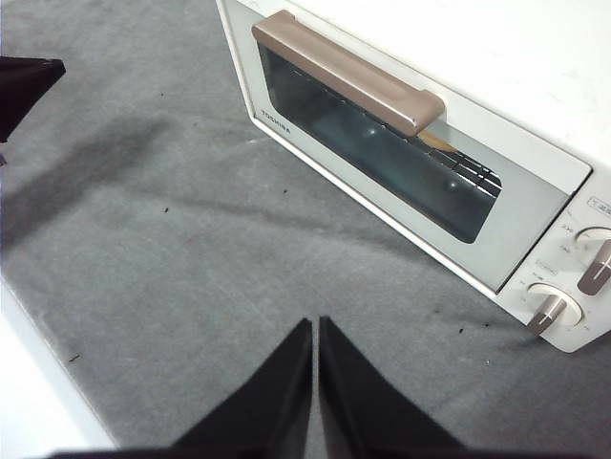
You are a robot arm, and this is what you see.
How wide is the handle at <408, 109>, for grasping purposes, in centimeters?
2.6
